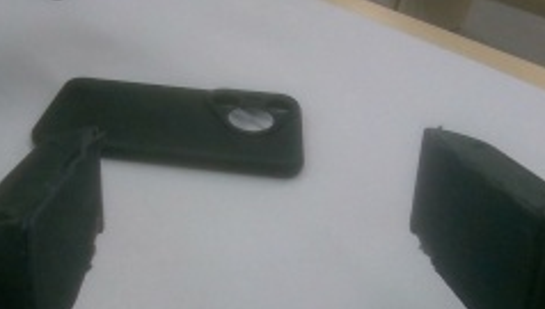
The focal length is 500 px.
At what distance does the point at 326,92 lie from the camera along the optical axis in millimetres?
382

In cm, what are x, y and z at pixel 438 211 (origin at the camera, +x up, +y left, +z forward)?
(-1.1, -3.1, 10.0)

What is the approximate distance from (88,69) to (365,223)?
23.3 cm

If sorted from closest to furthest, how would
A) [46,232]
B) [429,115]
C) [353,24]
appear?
[46,232] < [429,115] < [353,24]

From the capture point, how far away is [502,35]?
1658 millimetres

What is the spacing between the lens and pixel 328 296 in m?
0.232

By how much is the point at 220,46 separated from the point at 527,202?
36.8 centimetres

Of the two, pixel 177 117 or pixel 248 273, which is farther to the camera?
pixel 177 117

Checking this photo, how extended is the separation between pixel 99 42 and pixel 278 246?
25.4 centimetres

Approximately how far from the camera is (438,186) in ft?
0.327

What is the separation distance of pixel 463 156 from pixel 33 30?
40.7cm

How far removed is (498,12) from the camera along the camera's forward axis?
5.337ft

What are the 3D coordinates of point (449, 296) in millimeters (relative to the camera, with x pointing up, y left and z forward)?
(-64, -80, 241)

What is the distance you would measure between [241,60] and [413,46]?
0.541 ft

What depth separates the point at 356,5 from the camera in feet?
1.936

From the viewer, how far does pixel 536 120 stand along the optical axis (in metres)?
0.386

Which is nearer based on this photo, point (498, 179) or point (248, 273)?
point (498, 179)

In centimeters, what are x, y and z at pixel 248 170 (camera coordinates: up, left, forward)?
(-0.9, 1.5, 29.5)

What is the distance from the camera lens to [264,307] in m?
0.221

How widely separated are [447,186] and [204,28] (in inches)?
15.16

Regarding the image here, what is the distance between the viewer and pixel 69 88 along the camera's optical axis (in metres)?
0.328

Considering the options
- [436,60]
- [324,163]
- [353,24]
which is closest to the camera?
[324,163]

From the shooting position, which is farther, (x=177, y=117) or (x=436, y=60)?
(x=436, y=60)
